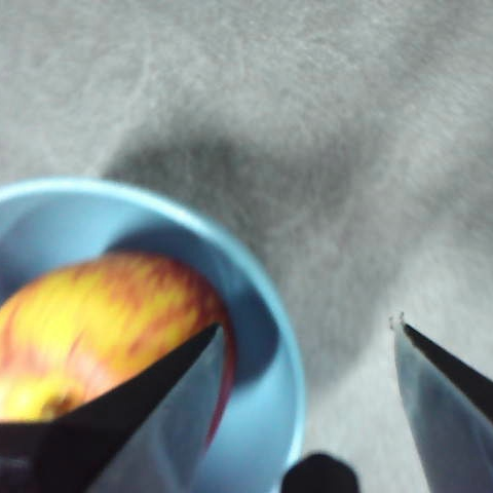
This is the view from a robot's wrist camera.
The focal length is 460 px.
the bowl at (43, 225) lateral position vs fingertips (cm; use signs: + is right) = -8.9
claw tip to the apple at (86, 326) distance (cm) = 6.0
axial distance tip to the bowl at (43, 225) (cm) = 3.0
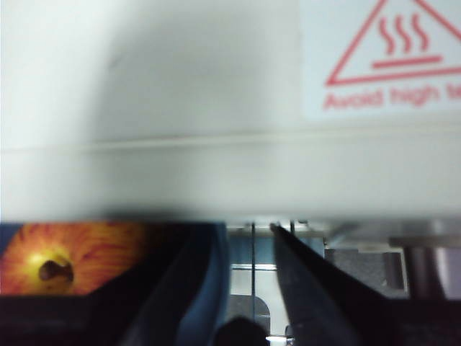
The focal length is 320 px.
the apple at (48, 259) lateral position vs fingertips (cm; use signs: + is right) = -7.0
